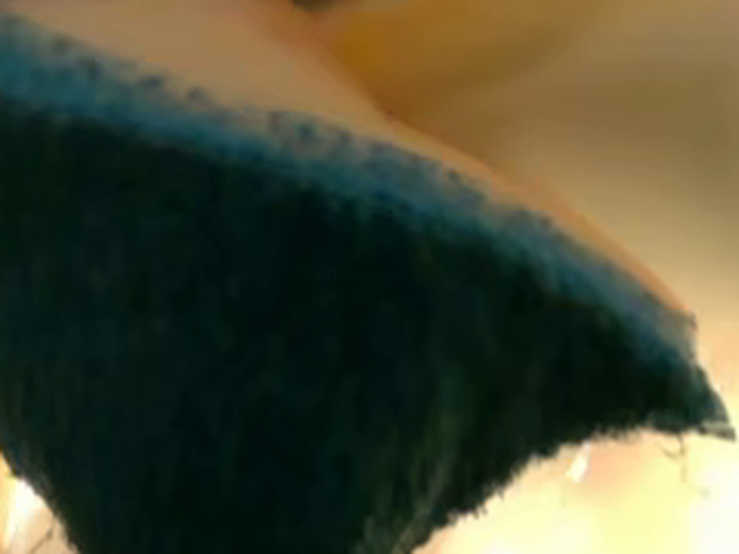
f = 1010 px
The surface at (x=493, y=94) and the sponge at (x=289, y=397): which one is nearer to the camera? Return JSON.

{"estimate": "sponge at (x=289, y=397)"}

